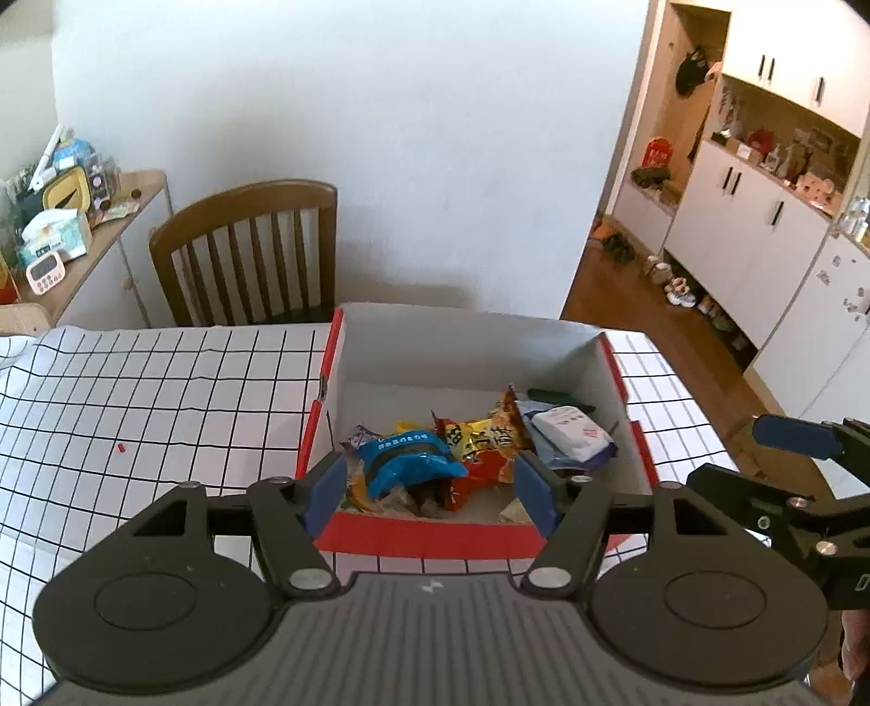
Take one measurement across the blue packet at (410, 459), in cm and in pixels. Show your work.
True size ≈ 4.5 cm
Endpoints: (404, 433), (417, 483)
Size in the image = √((417 - 404)² + (483 - 433)²) = 52 px
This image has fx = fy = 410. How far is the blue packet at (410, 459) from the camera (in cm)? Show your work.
Distance from the camera = focal length · true size / size in the image = 410 · 4.5 / 52 = 35.5 cm
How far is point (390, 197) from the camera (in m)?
1.062
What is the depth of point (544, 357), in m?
0.440
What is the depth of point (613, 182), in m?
2.614
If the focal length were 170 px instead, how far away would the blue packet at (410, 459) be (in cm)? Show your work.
Distance from the camera = focal length · true size / size in the image = 170 · 4.5 / 52 = 14.7 cm
